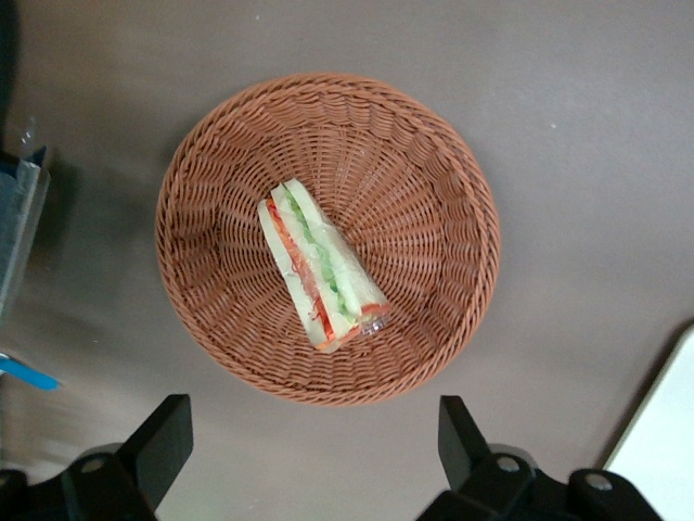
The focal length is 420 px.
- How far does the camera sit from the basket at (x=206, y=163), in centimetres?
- around 35.5 cm
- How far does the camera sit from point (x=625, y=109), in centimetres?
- around 34.9 cm
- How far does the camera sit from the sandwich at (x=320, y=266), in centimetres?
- around 32.0 cm
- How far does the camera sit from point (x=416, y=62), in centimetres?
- around 35.1 cm
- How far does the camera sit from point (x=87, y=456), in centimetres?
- around 10.5 cm
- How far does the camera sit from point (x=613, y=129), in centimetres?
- around 35.4 cm
